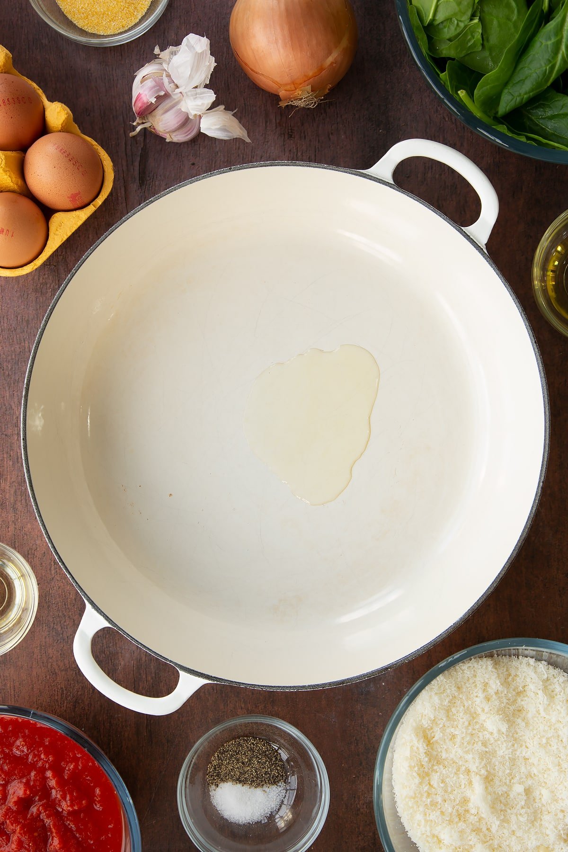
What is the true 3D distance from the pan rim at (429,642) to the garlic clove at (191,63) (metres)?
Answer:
0.350
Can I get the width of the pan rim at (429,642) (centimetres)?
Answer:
29.4
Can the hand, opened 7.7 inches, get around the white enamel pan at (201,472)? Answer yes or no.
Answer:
No
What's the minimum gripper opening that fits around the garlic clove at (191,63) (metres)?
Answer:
0.024
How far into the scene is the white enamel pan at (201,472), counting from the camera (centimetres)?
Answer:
47.8
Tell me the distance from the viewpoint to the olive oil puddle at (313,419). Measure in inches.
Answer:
18.8
